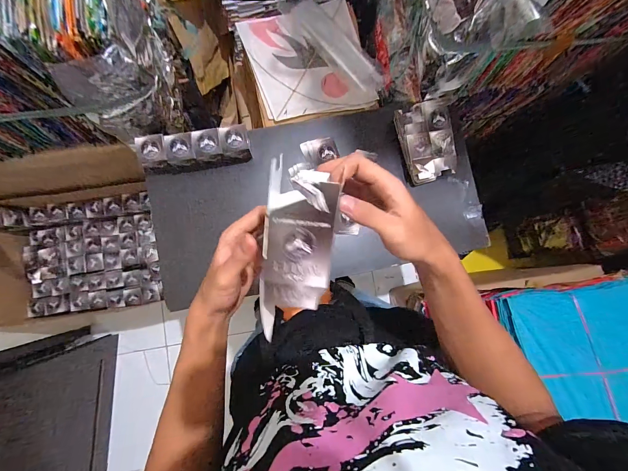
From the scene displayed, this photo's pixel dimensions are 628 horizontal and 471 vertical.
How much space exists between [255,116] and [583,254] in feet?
4.393

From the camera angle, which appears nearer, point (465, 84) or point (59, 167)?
point (465, 84)

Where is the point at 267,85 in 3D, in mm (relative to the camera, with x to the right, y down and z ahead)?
(-138, -439, 869)

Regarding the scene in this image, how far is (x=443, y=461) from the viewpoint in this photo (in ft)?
0.642

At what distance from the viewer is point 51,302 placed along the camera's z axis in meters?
1.011

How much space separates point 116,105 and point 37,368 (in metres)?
1.128

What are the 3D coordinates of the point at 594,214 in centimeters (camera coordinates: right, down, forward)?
(100.2, -7.6, 108.9)

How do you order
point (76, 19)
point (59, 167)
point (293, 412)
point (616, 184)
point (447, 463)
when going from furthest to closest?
point (59, 167), point (616, 184), point (76, 19), point (293, 412), point (447, 463)

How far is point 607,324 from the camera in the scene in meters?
0.689

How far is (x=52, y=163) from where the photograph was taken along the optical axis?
893mm

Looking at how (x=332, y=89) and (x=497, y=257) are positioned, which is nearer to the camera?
(x=332, y=89)

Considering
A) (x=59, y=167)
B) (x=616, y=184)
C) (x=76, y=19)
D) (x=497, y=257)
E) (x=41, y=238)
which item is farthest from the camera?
(x=497, y=257)

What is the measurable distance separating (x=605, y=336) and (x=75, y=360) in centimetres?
174.3

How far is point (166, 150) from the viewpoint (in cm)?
64.6

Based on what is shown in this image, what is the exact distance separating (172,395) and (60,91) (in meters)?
0.541

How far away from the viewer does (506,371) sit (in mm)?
325

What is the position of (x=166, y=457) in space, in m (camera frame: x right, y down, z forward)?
(-0.151, 0.227, 0.307)

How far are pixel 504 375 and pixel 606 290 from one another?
1.970 ft

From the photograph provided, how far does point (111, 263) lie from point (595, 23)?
4.842 ft

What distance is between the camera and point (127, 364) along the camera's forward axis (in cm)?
137.0

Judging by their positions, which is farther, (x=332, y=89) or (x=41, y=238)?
(x=41, y=238)

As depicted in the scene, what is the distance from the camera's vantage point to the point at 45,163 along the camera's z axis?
2.914ft

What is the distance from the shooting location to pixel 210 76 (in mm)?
1108
